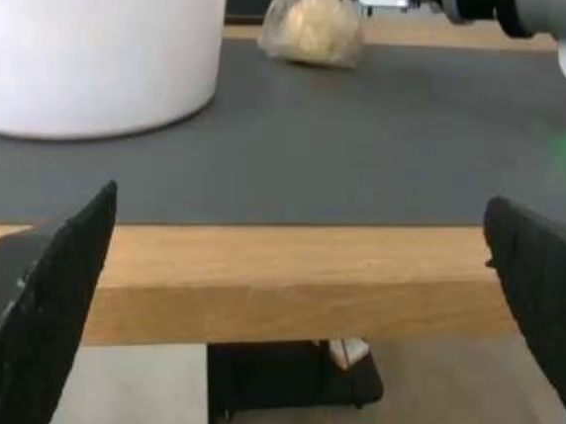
Q1. which is nearer, the spot at pixel (368, 273) or the spot at pixel (326, 106)
A1. The spot at pixel (368, 273)

Q2. Could you tell me how far apart the spot at pixel (40, 89) and the spot at pixel (149, 6) really are? No need to be exact.
A2. ~0.07 m

Q3. Distance of the spot at pixel (24, 374) from the lens? No need to be exact.
A3. ~0.08 m

